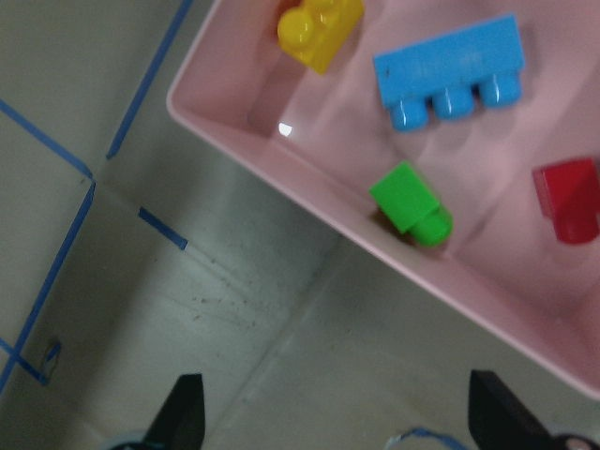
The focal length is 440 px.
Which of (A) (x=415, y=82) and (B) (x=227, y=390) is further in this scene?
(B) (x=227, y=390)

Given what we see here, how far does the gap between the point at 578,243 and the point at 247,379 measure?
299mm

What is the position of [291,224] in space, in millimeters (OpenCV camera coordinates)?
(-10, 0, 382)

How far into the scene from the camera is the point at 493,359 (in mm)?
345

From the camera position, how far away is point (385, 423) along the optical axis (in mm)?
378

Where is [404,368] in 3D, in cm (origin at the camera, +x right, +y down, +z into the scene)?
(8.6, 12.1, 36.7)

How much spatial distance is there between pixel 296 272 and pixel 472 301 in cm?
16.3

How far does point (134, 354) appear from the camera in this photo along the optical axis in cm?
44.8

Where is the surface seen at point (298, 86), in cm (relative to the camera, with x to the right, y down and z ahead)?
(-0.3, -11.5, 36.2)

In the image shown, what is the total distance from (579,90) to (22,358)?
60.2cm

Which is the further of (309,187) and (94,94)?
(94,94)

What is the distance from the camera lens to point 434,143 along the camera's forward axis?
1.104 feet

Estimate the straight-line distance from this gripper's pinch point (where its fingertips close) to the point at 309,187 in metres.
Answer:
0.170

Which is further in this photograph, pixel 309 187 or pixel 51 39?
pixel 51 39

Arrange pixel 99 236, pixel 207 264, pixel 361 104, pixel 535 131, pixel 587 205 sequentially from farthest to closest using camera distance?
pixel 99 236, pixel 207 264, pixel 361 104, pixel 535 131, pixel 587 205

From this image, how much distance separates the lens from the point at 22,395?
1.648 feet

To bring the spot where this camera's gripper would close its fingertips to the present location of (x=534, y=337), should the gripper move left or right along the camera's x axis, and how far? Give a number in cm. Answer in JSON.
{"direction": "right", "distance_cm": 12.7}

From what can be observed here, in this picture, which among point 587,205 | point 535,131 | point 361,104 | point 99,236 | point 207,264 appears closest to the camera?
point 587,205

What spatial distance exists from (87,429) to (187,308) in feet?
0.653

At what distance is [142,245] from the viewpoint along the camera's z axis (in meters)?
0.430

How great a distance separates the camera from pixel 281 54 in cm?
36.3

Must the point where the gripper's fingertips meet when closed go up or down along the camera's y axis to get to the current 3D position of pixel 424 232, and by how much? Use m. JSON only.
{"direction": "up", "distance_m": 0.053}

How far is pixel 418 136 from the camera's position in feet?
1.113

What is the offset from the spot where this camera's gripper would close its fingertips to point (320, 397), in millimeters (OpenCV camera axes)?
(5, 98, 233)

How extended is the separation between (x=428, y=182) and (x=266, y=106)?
0.489 feet

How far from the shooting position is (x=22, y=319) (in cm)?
48.9

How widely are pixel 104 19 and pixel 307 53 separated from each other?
0.227 metres
